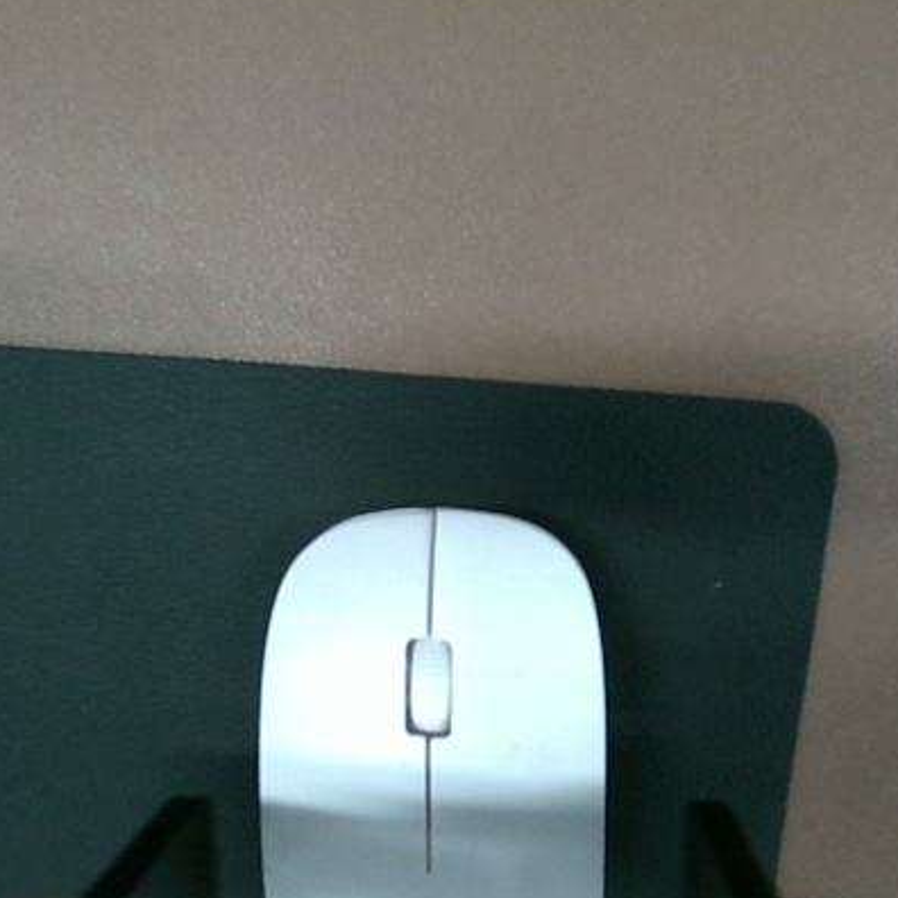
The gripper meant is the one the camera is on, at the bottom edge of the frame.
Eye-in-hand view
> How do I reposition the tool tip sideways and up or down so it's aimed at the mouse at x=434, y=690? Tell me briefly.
I'd say 0.1 centimeters to the left and 3.7 centimeters up.
